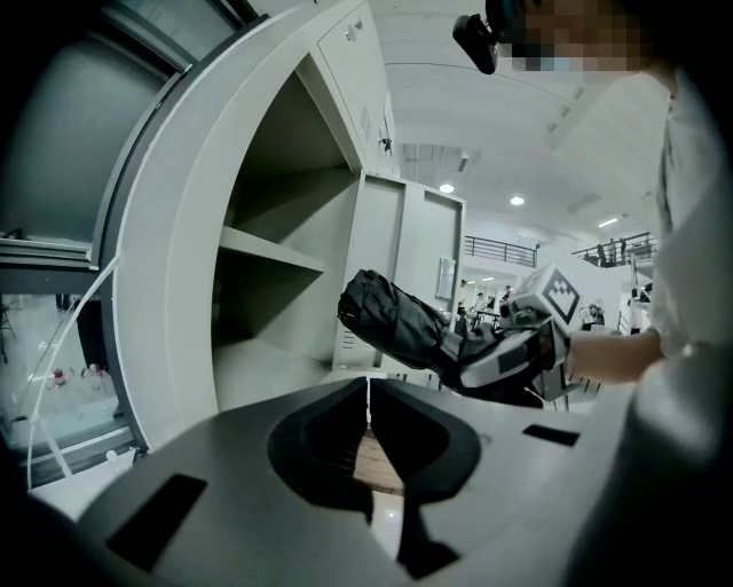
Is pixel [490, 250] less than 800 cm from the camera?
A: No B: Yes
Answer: B
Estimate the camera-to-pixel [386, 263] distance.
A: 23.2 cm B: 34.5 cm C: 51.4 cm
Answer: B
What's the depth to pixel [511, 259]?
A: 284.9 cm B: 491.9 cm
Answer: B
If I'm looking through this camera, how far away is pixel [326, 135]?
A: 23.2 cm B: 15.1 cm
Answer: A
